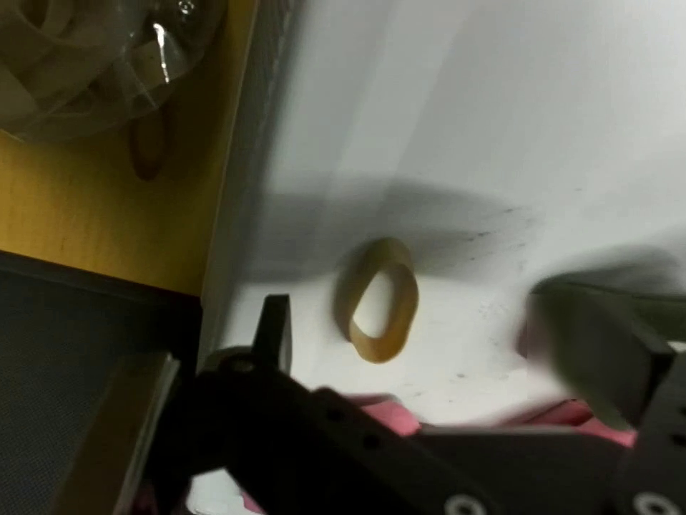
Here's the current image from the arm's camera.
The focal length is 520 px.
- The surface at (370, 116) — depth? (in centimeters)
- about 14.8cm
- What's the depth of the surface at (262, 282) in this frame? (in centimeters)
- about 18.4cm
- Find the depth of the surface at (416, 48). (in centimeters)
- about 13.7cm
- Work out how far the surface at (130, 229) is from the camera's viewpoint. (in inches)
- about 14.4in
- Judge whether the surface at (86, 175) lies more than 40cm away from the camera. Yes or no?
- no
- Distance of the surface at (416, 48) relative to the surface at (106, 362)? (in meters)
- about 0.323m
